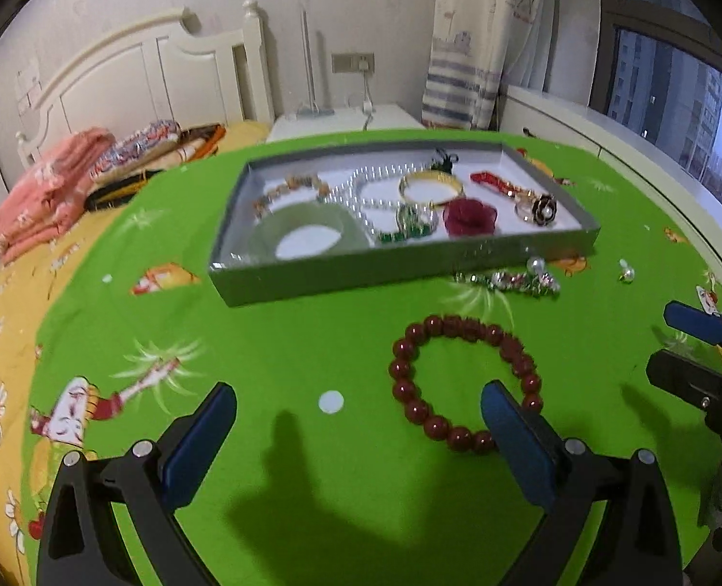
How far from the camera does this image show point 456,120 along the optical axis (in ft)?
2.86

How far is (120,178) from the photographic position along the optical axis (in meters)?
0.66

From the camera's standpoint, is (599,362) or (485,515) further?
(599,362)

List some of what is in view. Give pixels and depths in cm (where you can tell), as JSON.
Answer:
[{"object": "red bead bracelet", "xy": [462, 375]}, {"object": "green cloth", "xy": [283, 332], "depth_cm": 16.8}, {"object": "pale green bangle", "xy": [307, 225]}, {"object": "small pearl earring", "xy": [626, 273]}, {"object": "gold bangle", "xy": [430, 189]}, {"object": "shallow grey tray", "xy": [360, 278], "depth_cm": 18.1}]

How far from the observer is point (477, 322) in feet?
0.52

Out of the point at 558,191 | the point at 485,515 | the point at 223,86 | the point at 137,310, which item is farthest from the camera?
the point at 223,86

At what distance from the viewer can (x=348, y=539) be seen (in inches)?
3.73

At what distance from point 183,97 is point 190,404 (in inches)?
52.88

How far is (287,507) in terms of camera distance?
0.10m

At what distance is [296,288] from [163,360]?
100 millimetres

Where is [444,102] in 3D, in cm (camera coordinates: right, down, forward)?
(28.6, -65.3, 84.2)

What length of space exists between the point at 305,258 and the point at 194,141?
1021 millimetres

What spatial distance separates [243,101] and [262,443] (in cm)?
131.3

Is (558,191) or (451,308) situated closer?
(451,308)

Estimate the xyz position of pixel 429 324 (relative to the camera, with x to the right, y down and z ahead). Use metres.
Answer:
(0.037, 0.017, 0.159)

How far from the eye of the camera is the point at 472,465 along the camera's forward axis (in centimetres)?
11.4

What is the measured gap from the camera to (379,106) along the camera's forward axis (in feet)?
3.55

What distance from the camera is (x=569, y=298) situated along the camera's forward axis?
0.578ft
